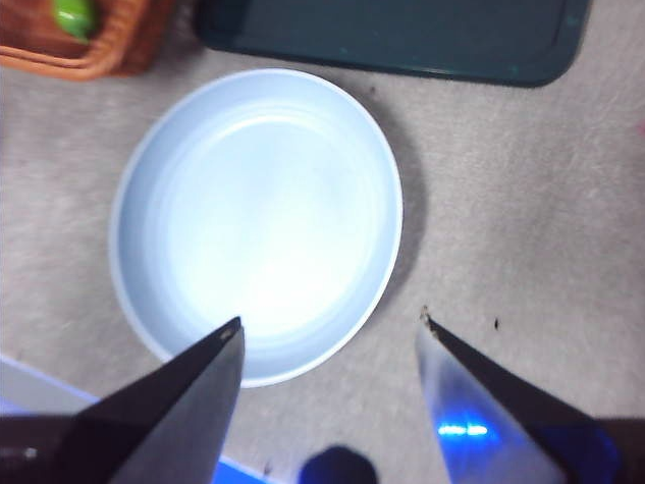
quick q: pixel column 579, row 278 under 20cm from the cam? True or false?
false
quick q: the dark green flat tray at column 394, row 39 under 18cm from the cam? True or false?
false
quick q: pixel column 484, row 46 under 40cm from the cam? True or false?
true
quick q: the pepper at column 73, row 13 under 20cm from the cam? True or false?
false
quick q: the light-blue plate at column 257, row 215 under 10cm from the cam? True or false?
false
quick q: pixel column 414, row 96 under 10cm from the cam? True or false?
false
